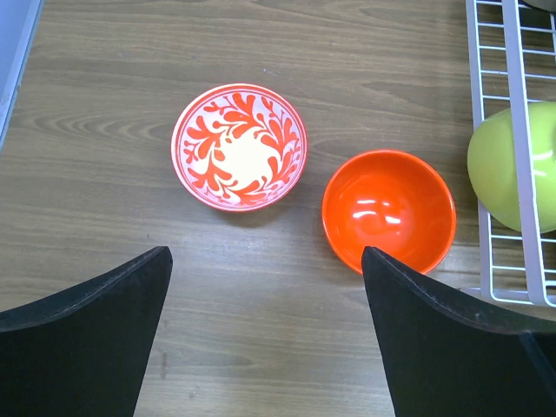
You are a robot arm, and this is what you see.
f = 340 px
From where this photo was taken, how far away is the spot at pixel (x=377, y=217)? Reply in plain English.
The range from the camera to the spot at pixel (x=377, y=217) is 309 mm.
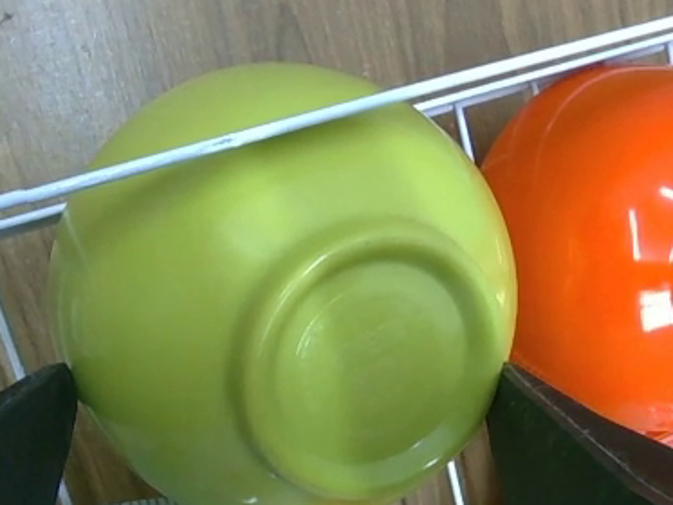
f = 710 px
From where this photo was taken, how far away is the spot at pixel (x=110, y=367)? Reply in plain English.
The range from the camera to the spot at pixel (x=110, y=367) is 131 mm.
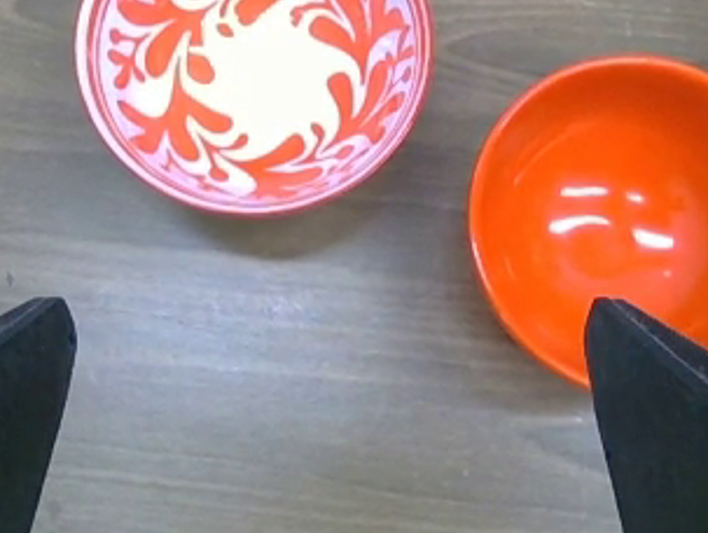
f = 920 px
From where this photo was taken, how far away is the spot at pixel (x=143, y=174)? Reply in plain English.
The range from the camera to the spot at pixel (x=143, y=174) is 284 mm.
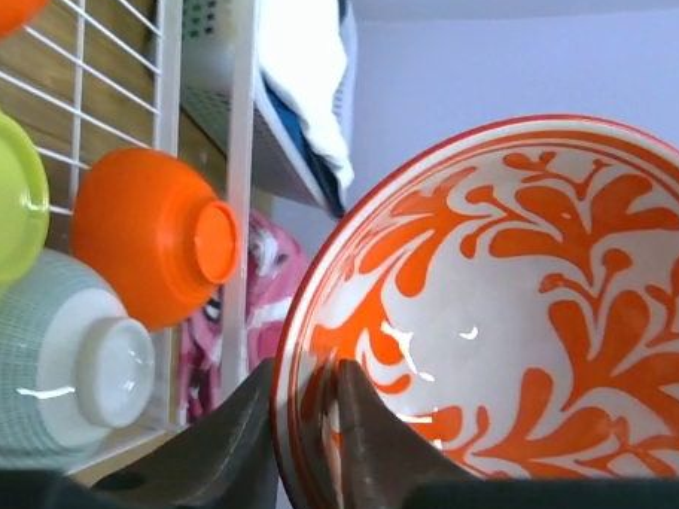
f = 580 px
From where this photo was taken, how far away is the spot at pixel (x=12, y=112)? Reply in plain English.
The range from the camera to the spot at pixel (x=12, y=112) is 324 mm.
